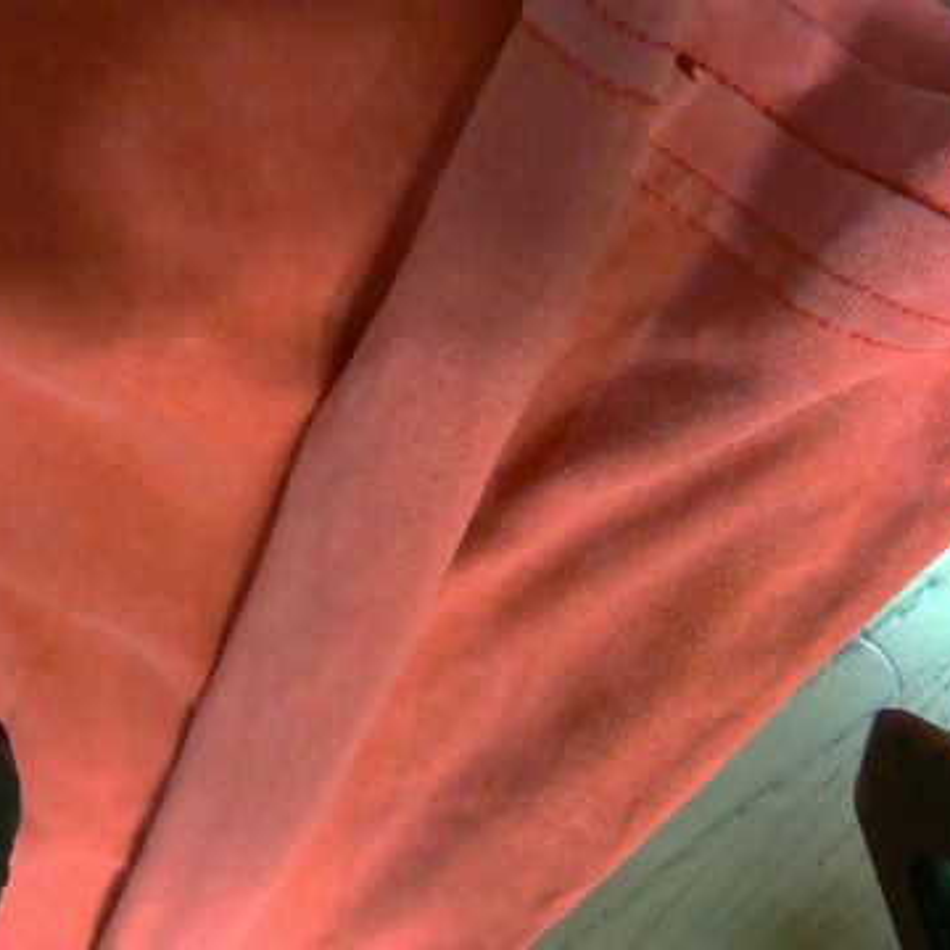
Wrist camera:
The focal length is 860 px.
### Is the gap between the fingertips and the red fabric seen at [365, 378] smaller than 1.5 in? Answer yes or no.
no

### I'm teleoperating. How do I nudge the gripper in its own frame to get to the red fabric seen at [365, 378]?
left 0.5 in, up 1.0 in and forward 2.7 in

